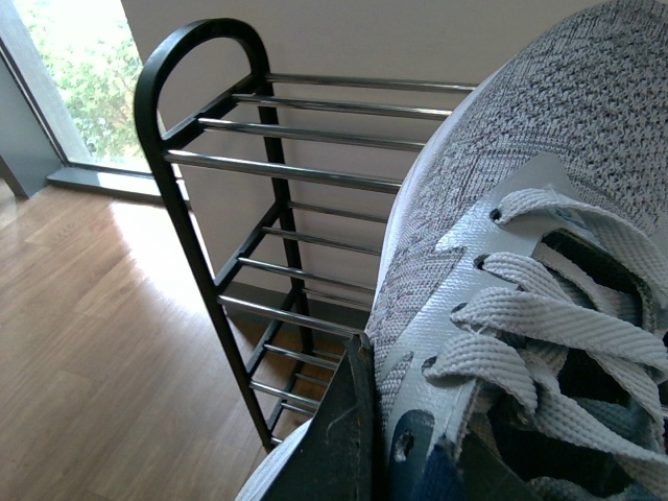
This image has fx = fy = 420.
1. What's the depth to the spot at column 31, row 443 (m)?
0.842 m
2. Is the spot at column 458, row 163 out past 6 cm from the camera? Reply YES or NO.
YES
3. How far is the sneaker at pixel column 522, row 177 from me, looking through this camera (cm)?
10.2 cm
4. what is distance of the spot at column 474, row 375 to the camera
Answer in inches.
2.7 in
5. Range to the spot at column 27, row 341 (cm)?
107.1 cm
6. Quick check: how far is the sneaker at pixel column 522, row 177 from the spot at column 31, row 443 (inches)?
42.1 in
